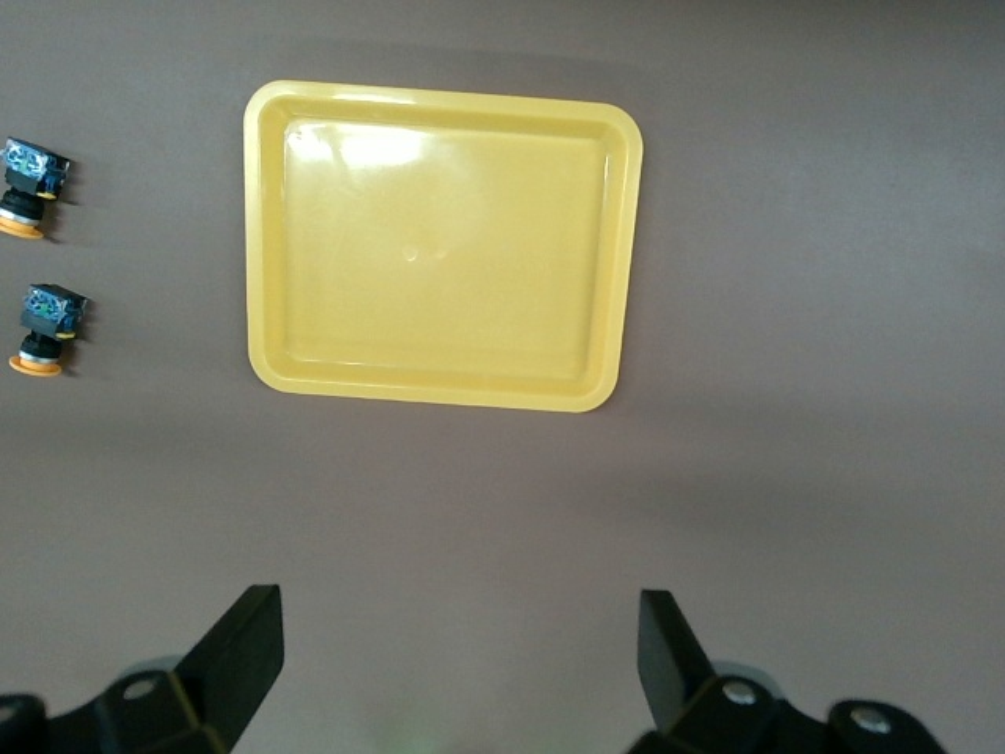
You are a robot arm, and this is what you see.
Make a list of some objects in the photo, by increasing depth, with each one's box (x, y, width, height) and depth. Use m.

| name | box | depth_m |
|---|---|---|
| small blue black toy | [0, 138, 71, 101] | 0.514 |
| small blue black toy | [9, 284, 79, 93] | 0.542 |
| yellow plastic tray | [245, 82, 397, 330] | 0.553 |

